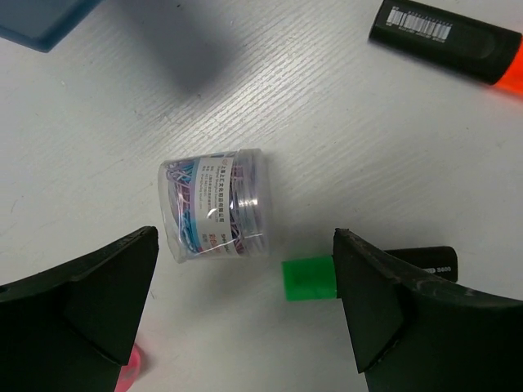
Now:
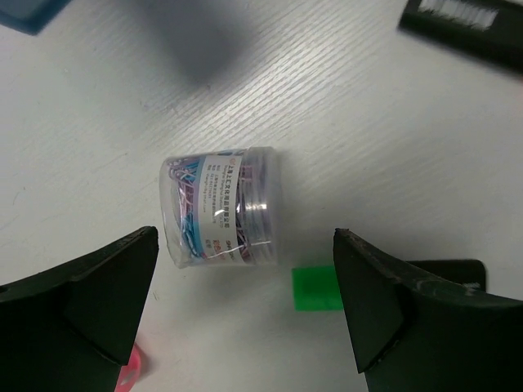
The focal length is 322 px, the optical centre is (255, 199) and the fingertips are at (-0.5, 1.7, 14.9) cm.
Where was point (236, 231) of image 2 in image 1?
[230, 226]
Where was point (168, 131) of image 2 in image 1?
[162, 137]
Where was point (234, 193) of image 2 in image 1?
[228, 191]
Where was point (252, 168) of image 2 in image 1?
[242, 168]
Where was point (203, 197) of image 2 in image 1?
[199, 195]
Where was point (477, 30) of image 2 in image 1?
[437, 42]
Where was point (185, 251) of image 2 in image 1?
[182, 246]
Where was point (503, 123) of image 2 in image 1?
[467, 123]
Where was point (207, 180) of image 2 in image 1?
[202, 180]
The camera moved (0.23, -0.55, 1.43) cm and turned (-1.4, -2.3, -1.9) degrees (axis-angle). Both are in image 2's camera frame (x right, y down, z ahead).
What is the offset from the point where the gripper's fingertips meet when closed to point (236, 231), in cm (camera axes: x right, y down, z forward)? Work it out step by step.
In image 1: (230, 226)
Lens distortion: small
With the camera's turn undone = (230, 226) rotated by (1.4, 2.3, 1.9) degrees = (242, 217)
Shift in y = 217 − 231 = -14 px
Pixels from centre = 217 − 199 = 18 px
Depth = (focal length × move down − pixels from centre × move ahead) ÷ shift = (322 × (-0.55) − 18 × 1.43) ÷ (-14) = (-177.1 − 25.74) ÷ (-14) = -202.84 ÷ (-14) = 14.5 cm
Right of the camera = (x − centre x) × depth ÷ focal length = (236 − 255) × 14.5 ÷ 322 = -0.9 cm
Down from the camera = (y − centre y) × depth ÷ focal length = (231 − 199) × 14.5 ÷ 322 = 1.4 cm
Offset = (right, down, depth) − fingertips = (-0.9, 1.4, 14.5) − (-0.5, 1.7, 14.9) = (-0.4, -0.3, -0.4) cm
Is that point where the fingertips would close? yes
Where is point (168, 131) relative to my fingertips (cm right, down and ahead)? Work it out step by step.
In image 1: (162, 137)
Lens distortion: small
With the camera's turn undone = (162, 137) rotated by (1.4, 2.3, 1.9) degrees = (178, 127)
Shift in x = 178 − 168 = 10 px
Pixels from centre = 178 − 255 = -77 px
Depth = (focal length × move right − pixels from centre × move ahead) ÷ shift = (322 × 0.23 − (-77) × 1.43) ÷ 10 = (74.06 − (-110.11)) ÷ 10 = 184.17 ÷ 10 = 18.4 cm
Right of the camera = (x − centre x) × depth ÷ focal length = (168 − 255) × 18.4 ÷ 322 = -5.0 cm
Down from the camera = (y − centre y) × depth ÷ focal length = (131 − 199) × 18.4 ÷ 322 = -3.9 cm
Offset = (right, down, depth) − fingertips = (-5.0, -3.9, 18.4) − (-0.5, 1.7, 14.9) = (-4.5, -5.6, 3.5) cm
Is that point where the fingertips would close? no
